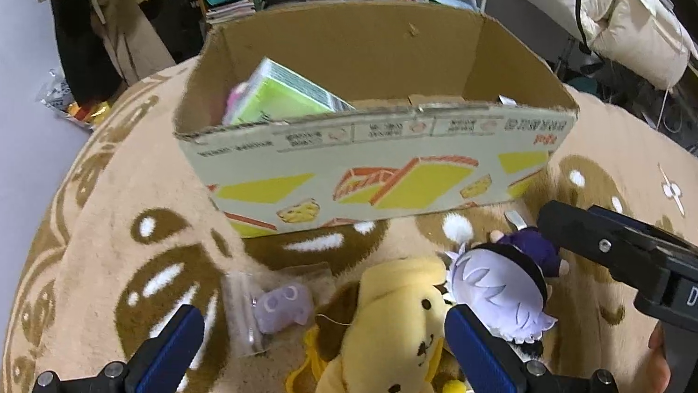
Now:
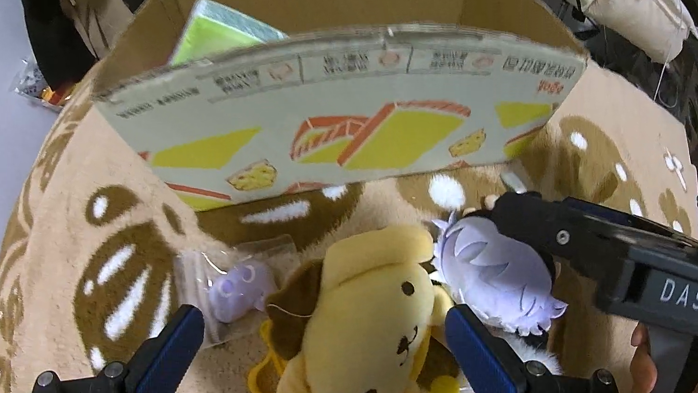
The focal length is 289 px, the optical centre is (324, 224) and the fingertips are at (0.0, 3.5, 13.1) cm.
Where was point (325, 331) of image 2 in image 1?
[360, 337]
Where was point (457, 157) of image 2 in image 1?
[467, 199]
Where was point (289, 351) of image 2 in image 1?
[330, 353]
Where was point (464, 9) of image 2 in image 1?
[476, 61]
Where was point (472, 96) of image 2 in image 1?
[480, 150]
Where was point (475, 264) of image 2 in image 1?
[479, 286]
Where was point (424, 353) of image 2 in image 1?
[437, 359]
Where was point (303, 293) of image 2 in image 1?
[344, 306]
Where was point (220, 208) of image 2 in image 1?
[265, 236]
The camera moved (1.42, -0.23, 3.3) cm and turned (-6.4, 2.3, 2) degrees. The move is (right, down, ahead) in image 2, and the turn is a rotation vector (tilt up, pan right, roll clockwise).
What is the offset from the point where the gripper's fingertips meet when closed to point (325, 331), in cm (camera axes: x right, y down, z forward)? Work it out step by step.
In image 1: (360, 337)
Lens distortion: too large to triangulate
Depth by eye ≈ 10.7 cm
Right of the camera = (x - centre x) · depth / focal length = (325 - 324) · 10.7 / 289 = 0.0 cm
Down from the camera = (y - centre y) · depth / focal length = (331 - 224) · 10.7 / 289 = 4.0 cm
From the fingertips = (right, down, depth) - fingertips = (0.0, 4.0, 10.7) - (0.0, 3.5, 13.1) = (0.0, 0.5, -2.4) cm
If I closed now, would that point be between the fingertips? yes
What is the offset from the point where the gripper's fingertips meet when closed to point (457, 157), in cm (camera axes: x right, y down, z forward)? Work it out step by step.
In image 1: (467, 199)
Lens distortion: too large to triangulate
Depth by eye ≈ 16.8 cm
Right of the camera ≈ 8.5 cm
Down from the camera ≈ -4.2 cm
From the fingertips = (right, down, depth) - fingertips = (8.5, -4.2, 16.8) - (0.0, 3.5, 13.1) = (8.5, -7.7, 3.7) cm
If I closed now, would that point be between the fingertips? no
